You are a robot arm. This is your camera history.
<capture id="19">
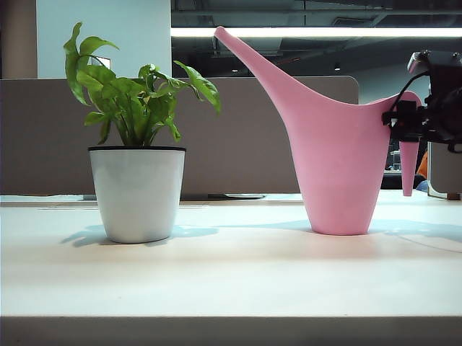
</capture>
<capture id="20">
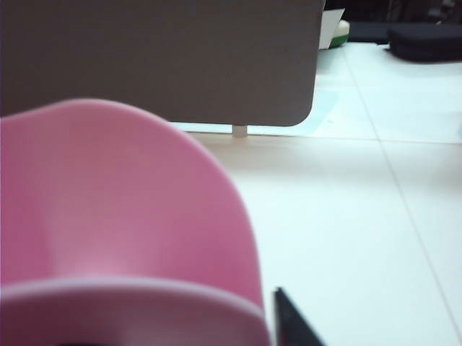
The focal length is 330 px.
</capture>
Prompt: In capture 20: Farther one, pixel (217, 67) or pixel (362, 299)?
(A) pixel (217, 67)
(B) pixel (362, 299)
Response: A

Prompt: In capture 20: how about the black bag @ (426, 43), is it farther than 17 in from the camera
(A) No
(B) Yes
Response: B

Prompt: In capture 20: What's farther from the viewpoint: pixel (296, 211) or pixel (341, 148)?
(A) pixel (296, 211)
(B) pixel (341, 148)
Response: B

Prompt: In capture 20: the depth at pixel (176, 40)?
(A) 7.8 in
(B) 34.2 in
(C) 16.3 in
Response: C

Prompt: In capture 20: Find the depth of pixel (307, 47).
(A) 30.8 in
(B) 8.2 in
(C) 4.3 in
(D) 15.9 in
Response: D

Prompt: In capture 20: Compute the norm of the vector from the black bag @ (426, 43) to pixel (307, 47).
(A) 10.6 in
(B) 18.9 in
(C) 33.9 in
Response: B

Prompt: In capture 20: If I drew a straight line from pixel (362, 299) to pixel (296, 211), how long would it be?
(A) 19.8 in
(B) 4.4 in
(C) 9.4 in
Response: B

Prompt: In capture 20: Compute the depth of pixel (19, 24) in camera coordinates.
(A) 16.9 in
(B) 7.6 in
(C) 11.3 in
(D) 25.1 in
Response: A

